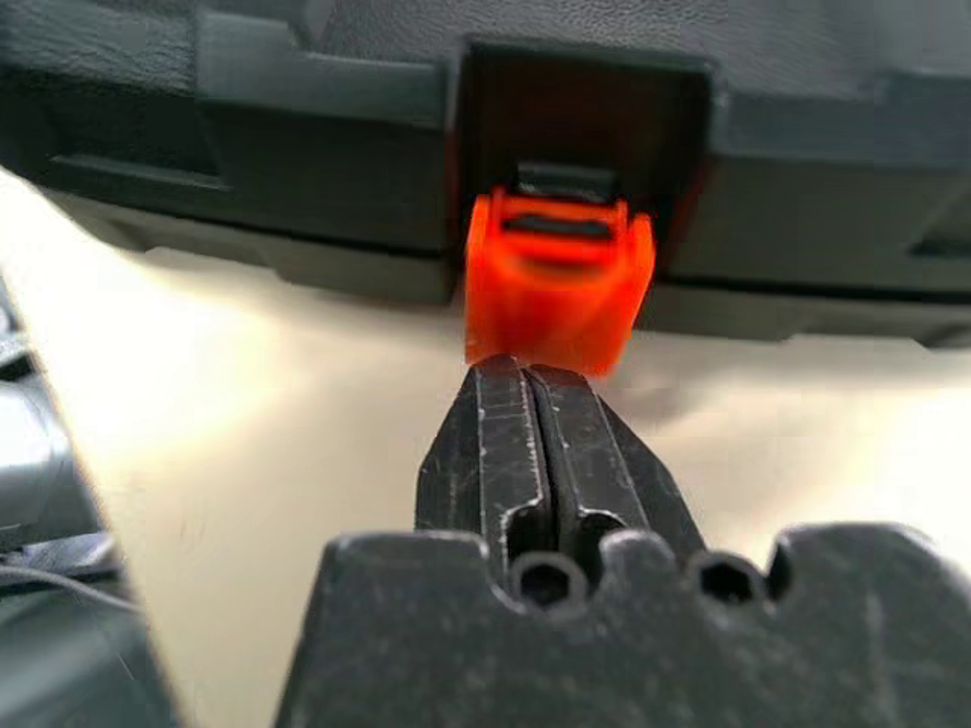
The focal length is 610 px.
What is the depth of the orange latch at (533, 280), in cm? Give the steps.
Real span ≈ 2.8 cm
Edge pixels: (468, 275), (645, 291)
Apparent span = √((645 - 468)² + (291 - 275)²) = 178 px
Distance = focal length × real span / apparent span = 610 × 2.8 / 178 = 9.6 cm
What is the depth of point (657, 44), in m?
0.085
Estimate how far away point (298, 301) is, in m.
0.138
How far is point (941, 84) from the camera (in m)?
0.084
